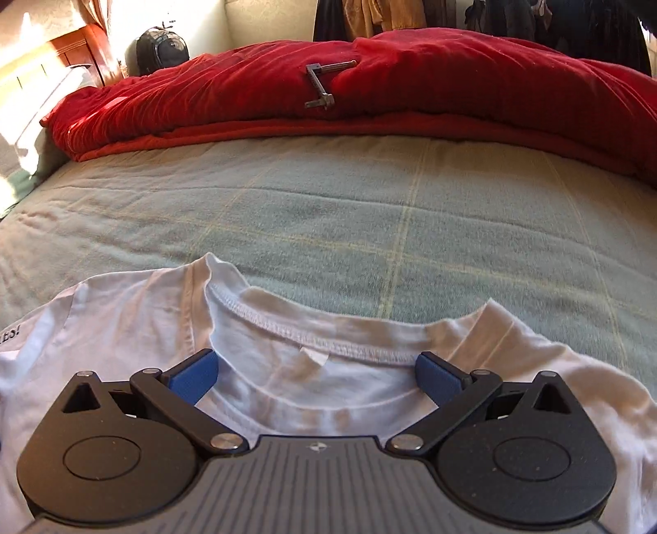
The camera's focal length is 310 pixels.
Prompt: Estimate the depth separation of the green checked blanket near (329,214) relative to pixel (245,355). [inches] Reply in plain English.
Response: Estimated 3.3 inches.

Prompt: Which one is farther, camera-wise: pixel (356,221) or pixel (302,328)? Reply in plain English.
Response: pixel (356,221)

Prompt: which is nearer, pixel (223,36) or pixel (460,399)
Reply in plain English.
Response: That would be pixel (460,399).

